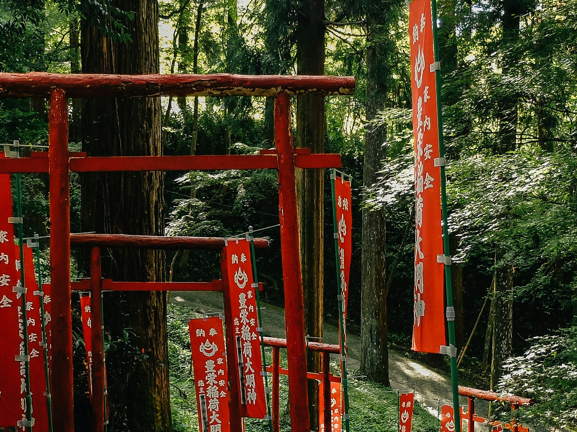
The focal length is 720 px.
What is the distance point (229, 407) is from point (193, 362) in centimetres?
64

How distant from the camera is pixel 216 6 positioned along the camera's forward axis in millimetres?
21746

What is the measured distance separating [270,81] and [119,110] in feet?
12.5

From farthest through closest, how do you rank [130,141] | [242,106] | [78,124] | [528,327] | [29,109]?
1. [528,327]
2. [242,106]
3. [78,124]
4. [29,109]
5. [130,141]

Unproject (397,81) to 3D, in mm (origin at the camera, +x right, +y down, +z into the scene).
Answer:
(2616, -3229, 18308)

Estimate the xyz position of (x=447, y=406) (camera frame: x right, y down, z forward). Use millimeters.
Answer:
(2532, 3060, 11590)

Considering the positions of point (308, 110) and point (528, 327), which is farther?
point (528, 327)

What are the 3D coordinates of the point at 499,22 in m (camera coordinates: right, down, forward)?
(3.89, -3.56, 14.23)

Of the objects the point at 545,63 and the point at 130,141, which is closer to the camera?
the point at 130,141

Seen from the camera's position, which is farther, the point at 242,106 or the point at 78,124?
the point at 242,106

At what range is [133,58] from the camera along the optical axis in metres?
8.17

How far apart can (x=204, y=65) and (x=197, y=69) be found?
1.16m

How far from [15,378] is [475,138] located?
920 centimetres

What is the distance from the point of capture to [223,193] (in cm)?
1697

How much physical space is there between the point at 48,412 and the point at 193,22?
18367mm

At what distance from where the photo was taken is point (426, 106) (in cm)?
424

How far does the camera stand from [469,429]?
22.4ft

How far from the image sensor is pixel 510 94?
1117cm

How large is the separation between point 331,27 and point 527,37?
4.75 metres

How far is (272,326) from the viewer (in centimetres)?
2122

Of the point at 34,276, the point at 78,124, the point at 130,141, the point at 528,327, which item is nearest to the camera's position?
the point at 34,276

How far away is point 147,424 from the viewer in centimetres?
860

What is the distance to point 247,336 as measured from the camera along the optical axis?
720cm
